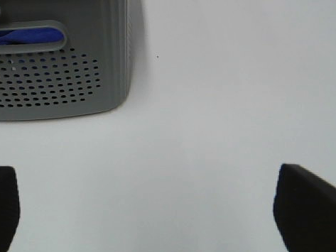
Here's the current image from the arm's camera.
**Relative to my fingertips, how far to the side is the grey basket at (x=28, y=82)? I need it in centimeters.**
12.6cm to the left

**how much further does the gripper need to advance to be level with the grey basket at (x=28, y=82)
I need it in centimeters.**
26.8cm

